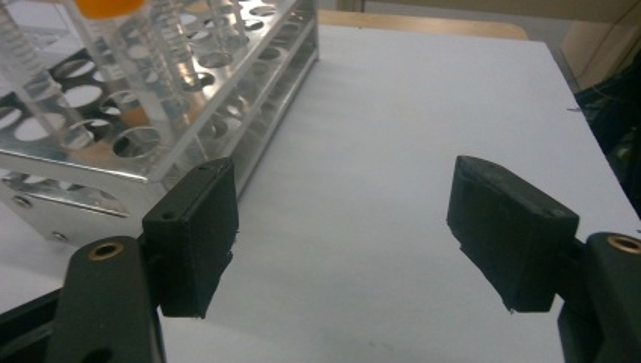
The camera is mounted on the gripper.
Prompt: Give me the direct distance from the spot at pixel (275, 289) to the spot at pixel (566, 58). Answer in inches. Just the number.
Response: 79.1

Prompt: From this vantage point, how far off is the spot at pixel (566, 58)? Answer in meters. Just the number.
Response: 1.606

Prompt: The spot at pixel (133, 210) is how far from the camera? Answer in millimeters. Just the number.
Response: 136

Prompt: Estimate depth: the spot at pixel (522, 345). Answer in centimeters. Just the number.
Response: 14.6

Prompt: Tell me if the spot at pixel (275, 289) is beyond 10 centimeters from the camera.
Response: yes

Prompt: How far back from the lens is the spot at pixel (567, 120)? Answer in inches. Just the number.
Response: 10.1

